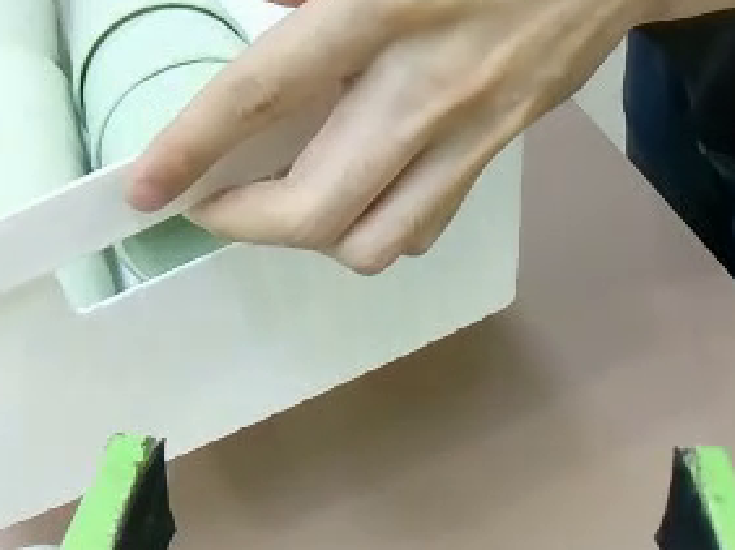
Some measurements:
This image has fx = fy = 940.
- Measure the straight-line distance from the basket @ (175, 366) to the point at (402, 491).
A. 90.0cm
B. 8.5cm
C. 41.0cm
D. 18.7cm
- D
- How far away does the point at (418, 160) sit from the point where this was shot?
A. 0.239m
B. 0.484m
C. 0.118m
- A
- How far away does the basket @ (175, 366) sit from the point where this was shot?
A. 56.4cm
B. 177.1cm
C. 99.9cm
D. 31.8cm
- D
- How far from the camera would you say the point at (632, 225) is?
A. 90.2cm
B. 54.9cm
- B
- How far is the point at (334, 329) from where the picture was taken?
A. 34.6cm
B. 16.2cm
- A
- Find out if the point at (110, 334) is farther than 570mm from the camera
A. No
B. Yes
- A
